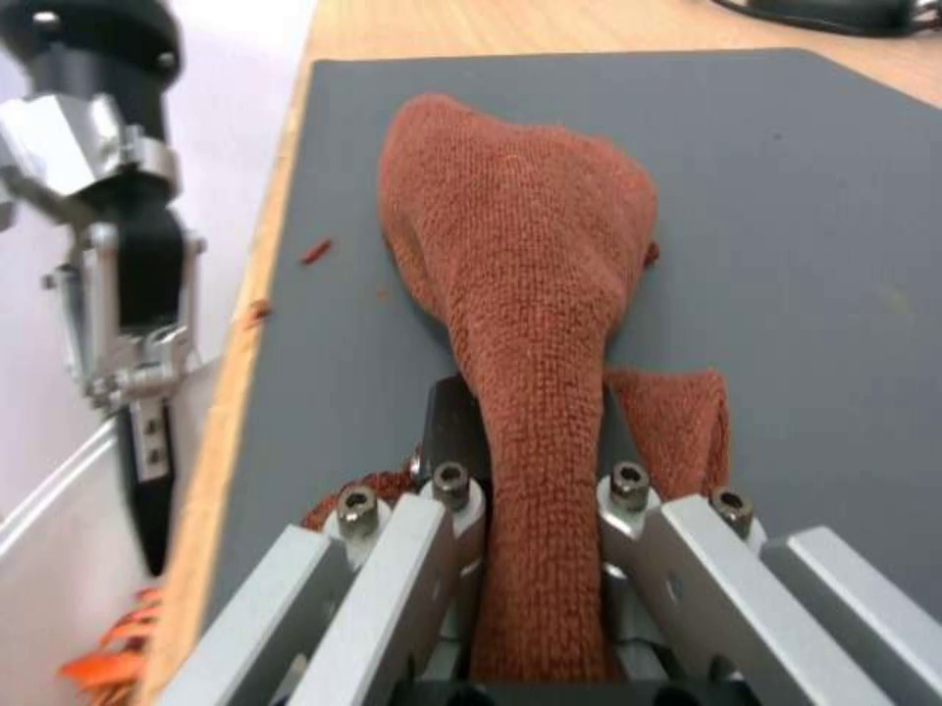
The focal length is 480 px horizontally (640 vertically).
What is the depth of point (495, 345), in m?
0.108
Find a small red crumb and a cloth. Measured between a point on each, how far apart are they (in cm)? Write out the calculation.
Small red crumb: pixel (315, 253), depth ≈ 19.8 cm
Cloth: pixel (518, 228), depth ≈ 12.2 cm
Difference in the image plane ≈ 7.6 cm
Depth difference = 19.8 − 12.2 = 7.6 cm
Distance = √(difference in the image plane² + depth difference²) = √(7.6² + 7.6²) = 10.7 cm
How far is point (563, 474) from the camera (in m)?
0.091
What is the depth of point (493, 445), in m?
0.099
